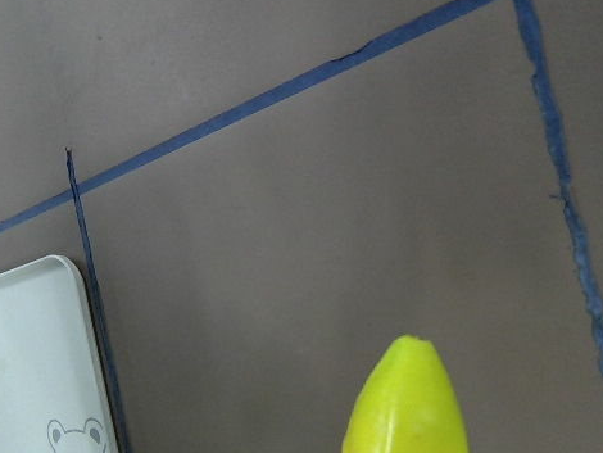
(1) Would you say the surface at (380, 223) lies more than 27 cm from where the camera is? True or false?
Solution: True
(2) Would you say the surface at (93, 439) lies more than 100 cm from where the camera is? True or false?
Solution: False
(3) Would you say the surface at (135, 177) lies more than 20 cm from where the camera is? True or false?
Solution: True
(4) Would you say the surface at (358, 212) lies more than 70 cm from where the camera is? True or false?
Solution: False
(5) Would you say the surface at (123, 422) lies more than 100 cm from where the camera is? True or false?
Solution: False
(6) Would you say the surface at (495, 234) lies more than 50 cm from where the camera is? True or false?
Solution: False
